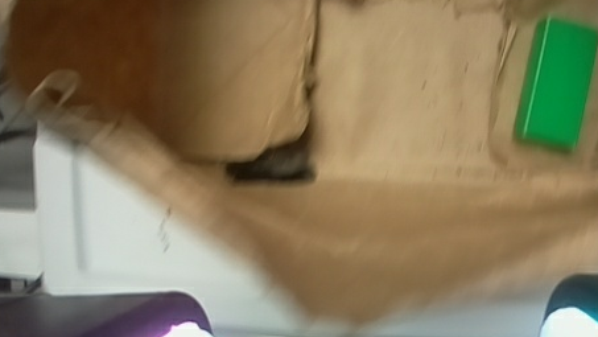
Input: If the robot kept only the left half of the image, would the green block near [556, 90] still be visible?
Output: no
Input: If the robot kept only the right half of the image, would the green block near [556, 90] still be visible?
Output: yes
